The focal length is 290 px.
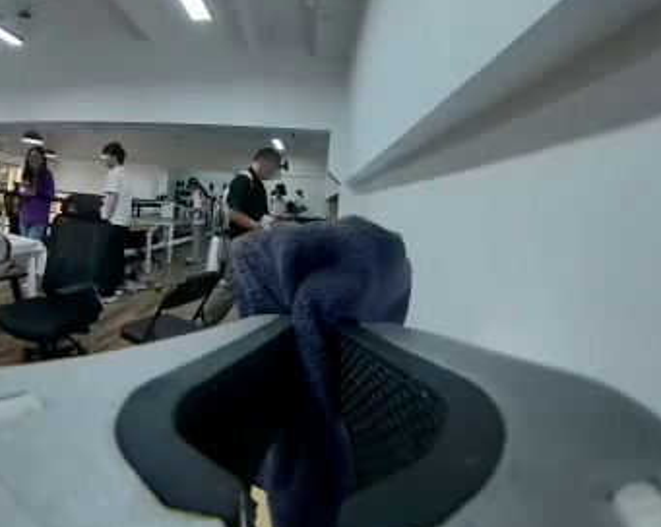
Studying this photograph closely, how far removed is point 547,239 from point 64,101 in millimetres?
4896

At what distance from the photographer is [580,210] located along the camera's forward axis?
43.6cm

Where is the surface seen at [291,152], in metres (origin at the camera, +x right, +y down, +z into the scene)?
(-0.627, -1.761, 4.414)

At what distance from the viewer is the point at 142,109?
2789 millimetres

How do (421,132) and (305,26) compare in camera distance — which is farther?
(305,26)

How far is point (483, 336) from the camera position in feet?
2.638

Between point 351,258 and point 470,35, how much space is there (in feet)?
2.100

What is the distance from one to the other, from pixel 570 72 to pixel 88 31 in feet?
15.468

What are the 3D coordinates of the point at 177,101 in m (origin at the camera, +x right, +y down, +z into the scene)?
(-1.825, -1.804, 2.811)

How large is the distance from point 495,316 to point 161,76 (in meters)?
3.925

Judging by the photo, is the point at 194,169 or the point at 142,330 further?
the point at 194,169

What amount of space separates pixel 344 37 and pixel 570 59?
9.499 feet

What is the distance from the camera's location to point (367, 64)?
5.460 ft

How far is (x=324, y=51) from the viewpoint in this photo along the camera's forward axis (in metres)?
2.722

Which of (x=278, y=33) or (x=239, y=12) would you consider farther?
(x=278, y=33)

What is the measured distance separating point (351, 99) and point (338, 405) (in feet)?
9.285

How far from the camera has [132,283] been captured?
3286 millimetres

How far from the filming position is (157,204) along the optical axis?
439.6 centimetres

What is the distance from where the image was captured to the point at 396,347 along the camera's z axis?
92 millimetres

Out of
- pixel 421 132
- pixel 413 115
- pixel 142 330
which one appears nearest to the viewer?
pixel 413 115

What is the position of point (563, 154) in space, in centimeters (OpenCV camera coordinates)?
(45.1, -18.1, 45.1)

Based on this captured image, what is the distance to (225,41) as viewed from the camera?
8.807 ft

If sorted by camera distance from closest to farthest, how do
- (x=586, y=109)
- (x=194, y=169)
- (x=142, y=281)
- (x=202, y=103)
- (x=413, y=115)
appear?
(x=586, y=109) < (x=413, y=115) < (x=202, y=103) < (x=142, y=281) < (x=194, y=169)
